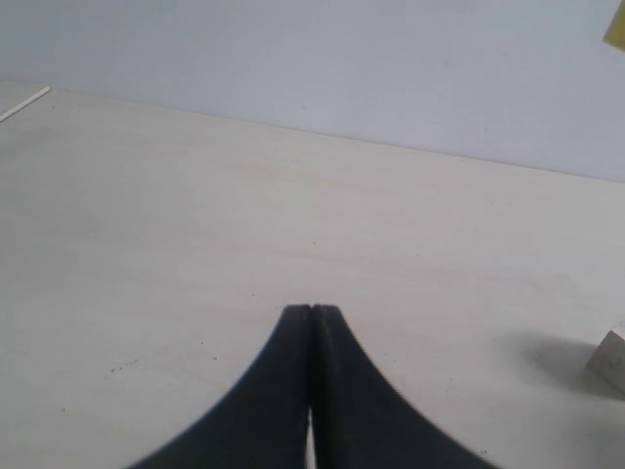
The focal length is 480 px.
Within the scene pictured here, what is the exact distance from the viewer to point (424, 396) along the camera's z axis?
1.100 ft

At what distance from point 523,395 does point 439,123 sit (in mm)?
404

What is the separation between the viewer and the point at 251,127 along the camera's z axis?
660 millimetres

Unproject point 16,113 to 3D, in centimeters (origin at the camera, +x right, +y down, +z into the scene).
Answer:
(-35.8, -12.0, 59.1)

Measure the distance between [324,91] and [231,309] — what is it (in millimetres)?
370

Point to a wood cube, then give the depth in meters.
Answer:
(612, 363), 0.366 meters

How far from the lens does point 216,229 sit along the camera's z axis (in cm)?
45.7

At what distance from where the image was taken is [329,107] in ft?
2.16

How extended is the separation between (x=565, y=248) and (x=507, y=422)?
266 millimetres

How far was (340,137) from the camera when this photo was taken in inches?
26.81

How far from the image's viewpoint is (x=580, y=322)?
1.398 feet

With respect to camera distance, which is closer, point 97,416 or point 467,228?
point 97,416

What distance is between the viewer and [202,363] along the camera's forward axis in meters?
0.33

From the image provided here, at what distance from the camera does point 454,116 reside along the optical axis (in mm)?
657

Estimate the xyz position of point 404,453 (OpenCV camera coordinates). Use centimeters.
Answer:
(1.2, 3.0, 6.1)

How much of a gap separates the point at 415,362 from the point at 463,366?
0.04 metres

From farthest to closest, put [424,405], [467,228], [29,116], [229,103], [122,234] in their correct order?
1. [229,103]
2. [29,116]
3. [467,228]
4. [122,234]
5. [424,405]

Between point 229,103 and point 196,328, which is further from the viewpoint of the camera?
point 229,103
